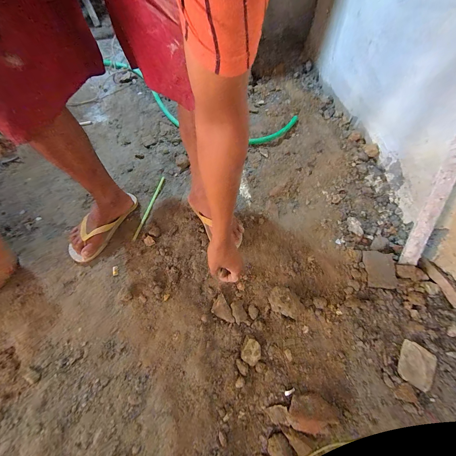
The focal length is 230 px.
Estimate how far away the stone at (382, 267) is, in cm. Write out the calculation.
Endpoints: (378, 251), (378, 288)
True size ≈ 10.3 cm
Apparent size = 288 - 251 = 37 px
Depth = focal length * true size / apparent size = 230 * 10.3 / 37 = 64.0 cm
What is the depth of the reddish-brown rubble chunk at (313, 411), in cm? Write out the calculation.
Endpoints: (287, 413), (338, 414)
True size ≈ 10.8 cm
Apparent size = sqrt((338 - 287)^2 + (414 - 413)^2) = 51 px
Depth = focal length * true size / apparent size = 230 * 10.8 / 51 = 48.7 cm
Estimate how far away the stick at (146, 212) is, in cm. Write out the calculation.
Endpoints: (164, 177), (134, 241)
True size ≈ 23.2 cm
Apparent size = sqrt((164 - 134)^2 + (241 - 177)^2) = 71 px
Depth = focal length * true size / apparent size = 230 * 23.2 / 71 = 75.2 cm
